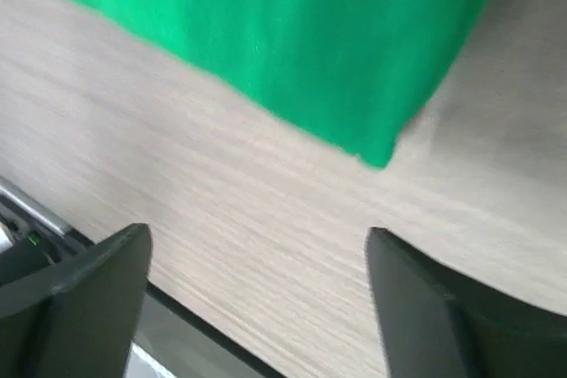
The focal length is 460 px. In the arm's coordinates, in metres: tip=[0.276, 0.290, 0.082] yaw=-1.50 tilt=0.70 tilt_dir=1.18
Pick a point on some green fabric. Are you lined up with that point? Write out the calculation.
Green fabric: pixel (334, 8)
Spot straight below the gripper: (354, 151)
Gap right in the image ≈ -0.002 m
Gap up in the image ≈ 0.062 m
Image right, in the arm's axes = (cos(yaw), sin(yaw)) = (cos(-1.50), sin(-1.50)) = (0.071, -0.997)
Image up, in the arm's axes = (-sin(yaw), cos(yaw)) = (0.997, 0.071)
Move = gap right · image right + gap up · image up = -0.002 · (0.071, -0.997) + 0.062 · (0.997, 0.071) = (0.062, 0.006) m
New position = tip + move = (0.276, 0.290) + (0.062, 0.006) = (0.338, 0.296) m
Distance to move = √(0.062² + 0.006²) = 0.062 m
Lined up (within 0.02 m)? 0.062 ≥ 0.02, so no
